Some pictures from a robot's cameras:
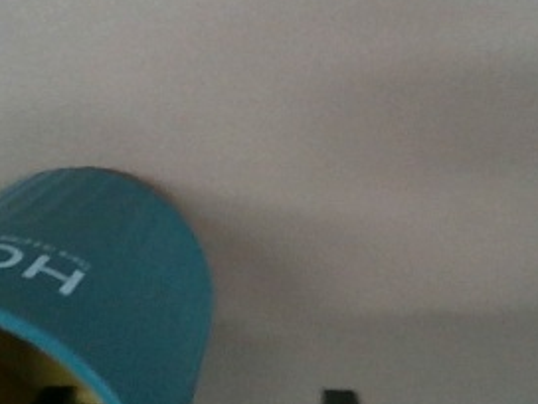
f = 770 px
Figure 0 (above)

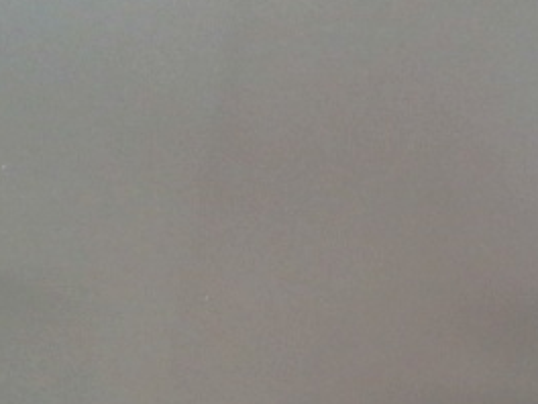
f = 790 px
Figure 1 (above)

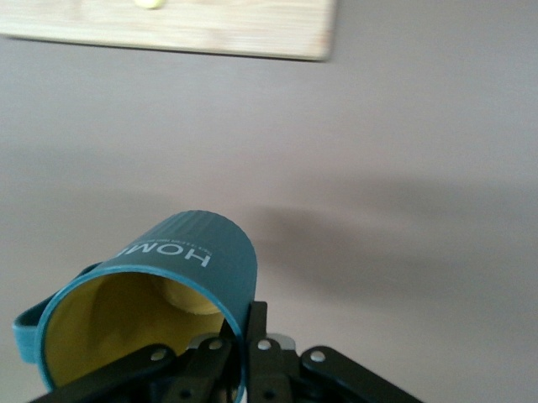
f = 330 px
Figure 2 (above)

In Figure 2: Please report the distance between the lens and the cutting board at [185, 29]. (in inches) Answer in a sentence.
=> The cutting board at [185, 29] sits about 11.9 inches away.
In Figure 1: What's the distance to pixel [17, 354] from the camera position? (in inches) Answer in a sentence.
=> That's 24.0 inches.
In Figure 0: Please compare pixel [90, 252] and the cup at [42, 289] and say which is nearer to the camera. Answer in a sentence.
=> That would be the cup at [42, 289].
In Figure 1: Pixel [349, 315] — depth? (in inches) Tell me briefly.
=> 22.6 inches.
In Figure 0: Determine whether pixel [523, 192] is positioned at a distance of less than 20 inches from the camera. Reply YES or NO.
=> YES.
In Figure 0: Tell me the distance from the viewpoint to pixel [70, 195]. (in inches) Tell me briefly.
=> Maybe 7.5 inches.
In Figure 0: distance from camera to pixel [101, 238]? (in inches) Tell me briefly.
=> Somewhere near 6.7 inches.
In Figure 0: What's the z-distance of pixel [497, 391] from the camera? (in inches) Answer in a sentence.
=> It's 9.0 inches away.
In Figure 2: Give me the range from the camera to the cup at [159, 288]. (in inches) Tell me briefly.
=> 8.3 inches from the camera.
